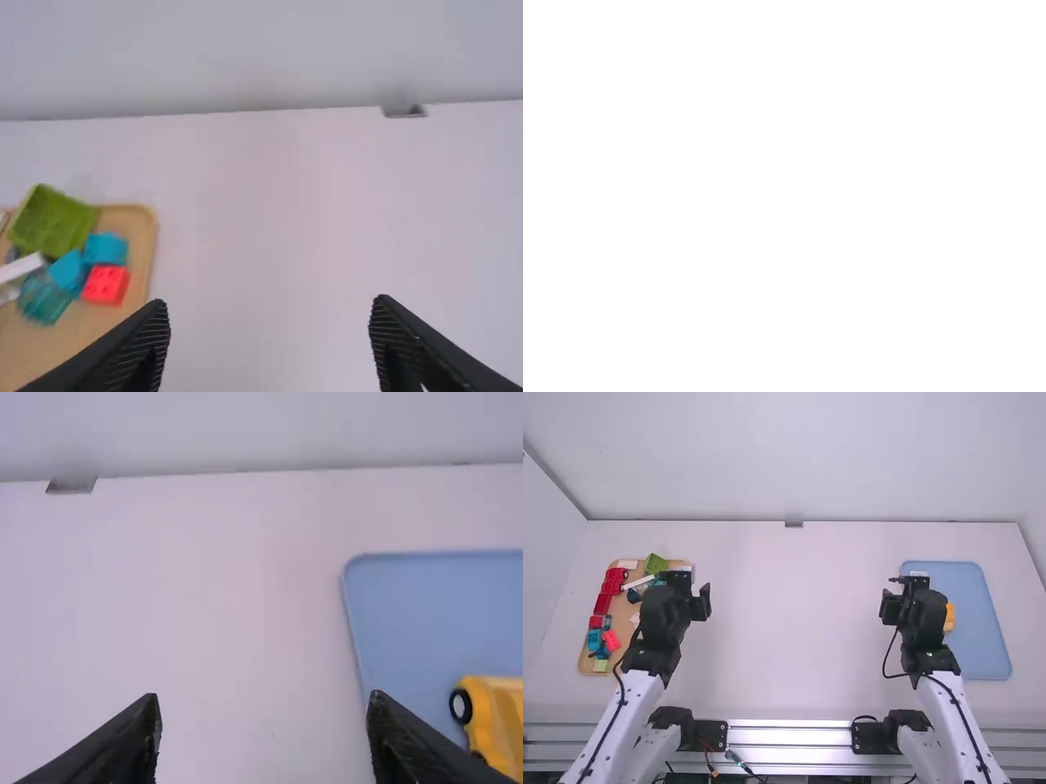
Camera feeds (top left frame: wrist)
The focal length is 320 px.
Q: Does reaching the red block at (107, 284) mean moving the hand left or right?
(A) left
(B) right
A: A
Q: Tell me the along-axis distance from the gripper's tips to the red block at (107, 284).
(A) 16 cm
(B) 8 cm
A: A
